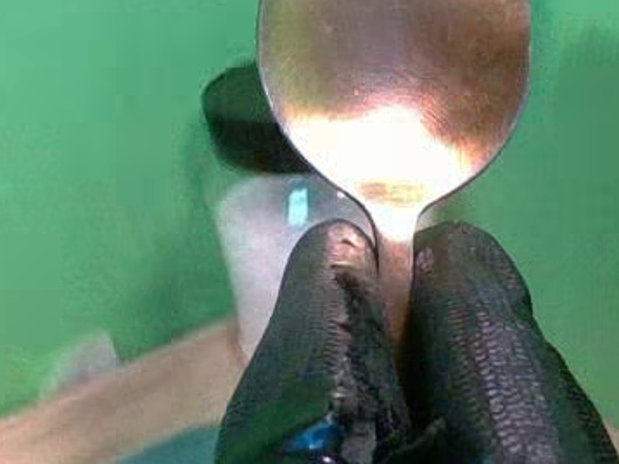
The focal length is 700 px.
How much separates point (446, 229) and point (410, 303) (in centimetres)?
1.5

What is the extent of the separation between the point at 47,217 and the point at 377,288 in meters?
0.298

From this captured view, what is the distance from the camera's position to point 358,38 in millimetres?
108

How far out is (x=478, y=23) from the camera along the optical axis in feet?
0.360

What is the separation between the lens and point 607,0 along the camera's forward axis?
205 mm

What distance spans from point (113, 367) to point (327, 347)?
34.7cm

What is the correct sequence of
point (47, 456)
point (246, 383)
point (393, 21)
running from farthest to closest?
1. point (47, 456)
2. point (393, 21)
3. point (246, 383)

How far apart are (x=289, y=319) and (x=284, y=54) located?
0.050 metres

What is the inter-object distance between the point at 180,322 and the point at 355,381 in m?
0.347

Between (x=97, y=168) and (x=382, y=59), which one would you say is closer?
(x=382, y=59)

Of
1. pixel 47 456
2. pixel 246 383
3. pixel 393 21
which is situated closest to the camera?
pixel 246 383

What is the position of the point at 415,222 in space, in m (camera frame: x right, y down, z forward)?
(0.016, -0.001, 0.105)

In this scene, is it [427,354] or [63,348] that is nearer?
[427,354]

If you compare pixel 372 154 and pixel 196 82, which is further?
pixel 196 82

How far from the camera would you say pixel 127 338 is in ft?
1.273

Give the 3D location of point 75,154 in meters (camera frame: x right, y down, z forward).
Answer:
(-0.114, -0.038, 0.343)

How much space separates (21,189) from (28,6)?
8.5 cm

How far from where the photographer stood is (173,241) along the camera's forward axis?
38.1 centimetres

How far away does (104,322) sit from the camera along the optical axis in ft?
1.244

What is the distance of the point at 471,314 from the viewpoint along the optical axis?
0.241 ft

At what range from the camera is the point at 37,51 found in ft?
1.047

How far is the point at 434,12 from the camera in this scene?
0.357 ft

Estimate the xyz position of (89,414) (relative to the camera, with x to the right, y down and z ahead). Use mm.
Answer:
(-113, 94, 369)
